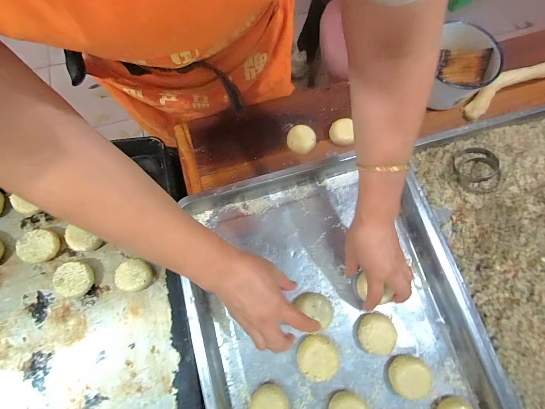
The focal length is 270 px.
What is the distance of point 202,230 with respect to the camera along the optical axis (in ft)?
1.02

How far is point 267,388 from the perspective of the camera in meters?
0.39

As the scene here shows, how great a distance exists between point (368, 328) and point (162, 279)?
0.35 m

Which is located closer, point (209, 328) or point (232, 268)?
point (232, 268)

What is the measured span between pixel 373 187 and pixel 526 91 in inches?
22.37

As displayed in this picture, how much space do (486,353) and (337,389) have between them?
0.718ft

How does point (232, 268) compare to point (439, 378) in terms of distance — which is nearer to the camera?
point (232, 268)

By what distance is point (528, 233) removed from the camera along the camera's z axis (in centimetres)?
41.7

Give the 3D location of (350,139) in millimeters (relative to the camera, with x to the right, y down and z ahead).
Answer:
(149, -125, 516)

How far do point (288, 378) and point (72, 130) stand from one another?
419mm

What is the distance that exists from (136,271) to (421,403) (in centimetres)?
48.7

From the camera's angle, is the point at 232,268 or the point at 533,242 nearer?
the point at 232,268

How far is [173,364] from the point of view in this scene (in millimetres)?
439

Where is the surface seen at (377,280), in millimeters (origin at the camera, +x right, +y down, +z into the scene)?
(145, 106, 374)

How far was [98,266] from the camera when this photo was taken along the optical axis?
470mm

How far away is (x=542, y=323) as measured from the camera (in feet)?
1.34

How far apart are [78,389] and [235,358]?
0.25 meters

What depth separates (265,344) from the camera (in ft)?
1.11

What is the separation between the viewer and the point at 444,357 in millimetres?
414

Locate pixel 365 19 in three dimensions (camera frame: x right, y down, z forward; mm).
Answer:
(88, -176, 256)

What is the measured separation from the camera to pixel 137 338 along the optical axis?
44.4cm
